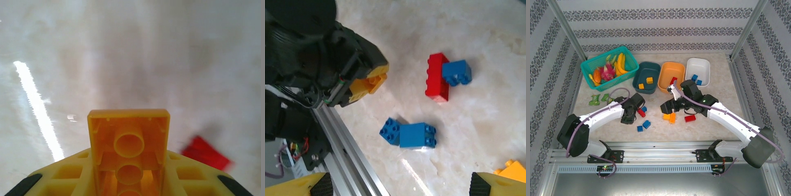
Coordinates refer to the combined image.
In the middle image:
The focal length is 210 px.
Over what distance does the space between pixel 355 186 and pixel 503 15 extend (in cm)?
34.6

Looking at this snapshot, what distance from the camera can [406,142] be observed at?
11.17 inches

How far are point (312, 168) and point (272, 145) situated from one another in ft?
0.69

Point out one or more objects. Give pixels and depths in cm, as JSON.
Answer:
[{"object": "aluminium rail", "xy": [358, 176], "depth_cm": 36.0}]

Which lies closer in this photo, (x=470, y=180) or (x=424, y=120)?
(x=470, y=180)

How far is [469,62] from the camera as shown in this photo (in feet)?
0.98

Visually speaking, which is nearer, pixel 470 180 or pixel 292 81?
pixel 292 81

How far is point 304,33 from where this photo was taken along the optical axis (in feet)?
0.40

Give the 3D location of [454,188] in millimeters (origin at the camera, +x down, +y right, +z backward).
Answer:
(115, 74, -260)

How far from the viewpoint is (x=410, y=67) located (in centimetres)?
35.7

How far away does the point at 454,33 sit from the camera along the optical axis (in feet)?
1.07

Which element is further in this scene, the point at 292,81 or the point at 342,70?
the point at 342,70

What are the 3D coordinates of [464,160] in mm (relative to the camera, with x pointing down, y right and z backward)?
(80, 87, -264)

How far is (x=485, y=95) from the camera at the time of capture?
27.3 centimetres

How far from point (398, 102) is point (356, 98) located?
0.263 feet

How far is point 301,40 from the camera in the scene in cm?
12.8

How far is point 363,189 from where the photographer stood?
34.6 centimetres

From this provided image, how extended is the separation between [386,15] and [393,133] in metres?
0.25
